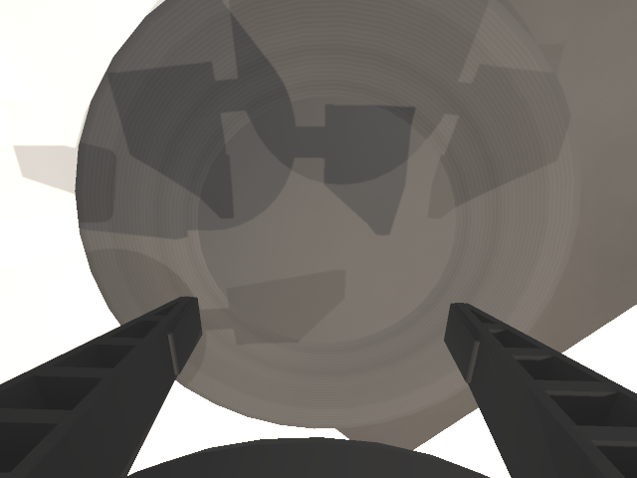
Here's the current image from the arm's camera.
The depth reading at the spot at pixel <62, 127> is 161 mm.
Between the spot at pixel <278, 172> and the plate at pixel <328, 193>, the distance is 28 mm.
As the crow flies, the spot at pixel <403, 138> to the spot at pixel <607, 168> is 108 mm.
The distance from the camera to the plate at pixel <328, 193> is 166 mm.
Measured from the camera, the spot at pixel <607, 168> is 166 mm away.
